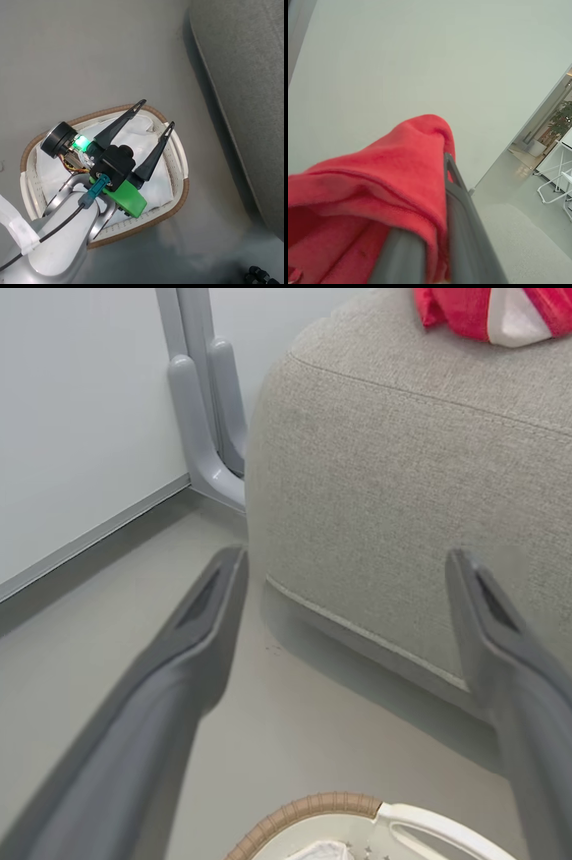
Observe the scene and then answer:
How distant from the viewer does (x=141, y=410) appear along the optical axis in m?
0.627

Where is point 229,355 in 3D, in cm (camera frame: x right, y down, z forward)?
(-7.6, -30.3, 68.4)

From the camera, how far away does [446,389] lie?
1.055 feet

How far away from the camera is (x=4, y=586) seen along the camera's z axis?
1.929 ft

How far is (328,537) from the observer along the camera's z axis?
0.411 m

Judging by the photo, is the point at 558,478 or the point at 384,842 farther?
the point at 384,842

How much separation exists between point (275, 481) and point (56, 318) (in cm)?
29.6

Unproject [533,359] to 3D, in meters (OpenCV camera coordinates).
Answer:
(0.166, -0.145, 0.311)

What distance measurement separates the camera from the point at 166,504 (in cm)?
81.6

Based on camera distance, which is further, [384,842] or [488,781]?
[488,781]

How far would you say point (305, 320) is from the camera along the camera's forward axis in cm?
77.9

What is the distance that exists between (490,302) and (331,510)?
182mm

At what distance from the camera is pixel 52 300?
496mm

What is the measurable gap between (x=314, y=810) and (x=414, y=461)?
245mm

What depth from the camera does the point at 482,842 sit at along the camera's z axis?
10.88 inches

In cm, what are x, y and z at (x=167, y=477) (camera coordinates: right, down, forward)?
(-16.4, -13.8, 70.4)

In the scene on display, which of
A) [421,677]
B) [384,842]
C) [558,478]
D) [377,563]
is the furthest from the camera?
[421,677]

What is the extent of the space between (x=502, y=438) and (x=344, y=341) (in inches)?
6.05

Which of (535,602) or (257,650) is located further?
(257,650)

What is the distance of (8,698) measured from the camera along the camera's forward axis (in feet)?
1.853

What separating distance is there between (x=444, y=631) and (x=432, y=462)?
13.9 cm

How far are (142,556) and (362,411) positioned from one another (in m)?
0.467

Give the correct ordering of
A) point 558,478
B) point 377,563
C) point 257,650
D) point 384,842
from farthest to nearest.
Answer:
point 257,650 → point 377,563 → point 384,842 → point 558,478
